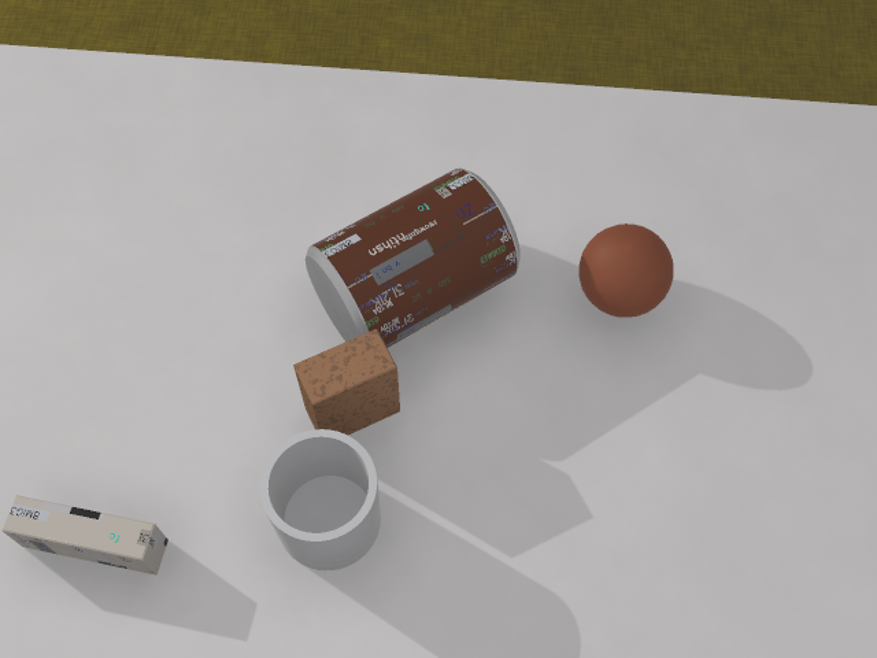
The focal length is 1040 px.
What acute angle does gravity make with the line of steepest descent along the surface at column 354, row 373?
Roughly 90°.
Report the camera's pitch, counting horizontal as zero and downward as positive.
Roughly 63°.
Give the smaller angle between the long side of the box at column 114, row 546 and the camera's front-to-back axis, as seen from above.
Roughly 79°.
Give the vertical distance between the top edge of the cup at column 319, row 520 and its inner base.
Roughly 0.059 metres.
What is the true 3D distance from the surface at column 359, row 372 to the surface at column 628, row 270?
Roughly 0.168 metres.
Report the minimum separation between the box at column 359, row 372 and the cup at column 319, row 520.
Roughly 0.014 metres.
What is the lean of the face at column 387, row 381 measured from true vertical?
Roughly 0°.
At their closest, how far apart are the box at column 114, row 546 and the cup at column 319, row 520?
Roughly 0.060 metres.
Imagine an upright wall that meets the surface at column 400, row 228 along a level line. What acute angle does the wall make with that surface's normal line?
Roughly 6°.
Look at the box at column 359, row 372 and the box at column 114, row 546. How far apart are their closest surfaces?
Roughly 0.100 metres.
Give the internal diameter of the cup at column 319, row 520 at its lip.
Roughly 0.051 metres.
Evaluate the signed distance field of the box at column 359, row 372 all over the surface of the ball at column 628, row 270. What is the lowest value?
Roughly 0.129 metres.
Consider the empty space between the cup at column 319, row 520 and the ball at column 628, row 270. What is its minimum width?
Roughly 0.170 metres.
